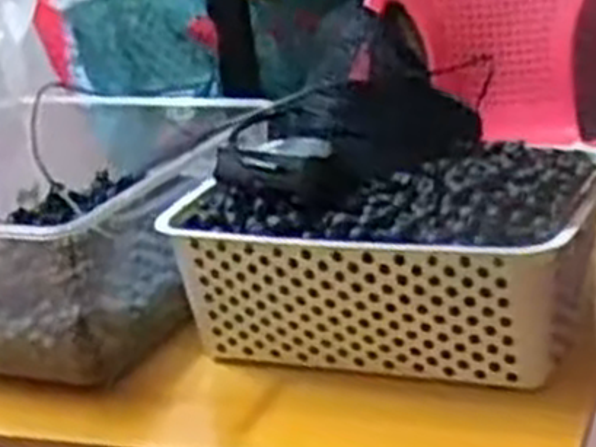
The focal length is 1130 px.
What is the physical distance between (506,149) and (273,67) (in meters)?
1.32

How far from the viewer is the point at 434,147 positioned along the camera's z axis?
0.84m

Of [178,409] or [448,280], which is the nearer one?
[448,280]

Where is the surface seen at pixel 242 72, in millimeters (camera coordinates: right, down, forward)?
(-99, -278, 2108)

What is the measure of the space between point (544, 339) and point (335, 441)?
0.15m

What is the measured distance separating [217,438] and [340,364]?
10.6 cm

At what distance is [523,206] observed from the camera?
758 mm

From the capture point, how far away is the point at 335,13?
2054 mm

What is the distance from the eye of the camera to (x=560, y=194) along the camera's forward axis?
30.40 inches

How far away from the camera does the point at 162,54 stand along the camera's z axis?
1956mm

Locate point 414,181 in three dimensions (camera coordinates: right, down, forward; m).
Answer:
(0.083, -0.030, 0.796)

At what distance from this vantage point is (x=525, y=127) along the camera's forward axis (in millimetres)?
1975

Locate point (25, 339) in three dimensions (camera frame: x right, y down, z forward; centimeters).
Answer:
(-19.5, 8.5, 83.4)

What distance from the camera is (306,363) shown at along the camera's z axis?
819 mm

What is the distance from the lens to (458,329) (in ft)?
2.45

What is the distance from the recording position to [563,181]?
2.590 ft

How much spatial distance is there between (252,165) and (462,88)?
1227mm

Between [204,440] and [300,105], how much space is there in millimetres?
273

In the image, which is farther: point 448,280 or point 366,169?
point 366,169

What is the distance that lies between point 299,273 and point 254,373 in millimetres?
93
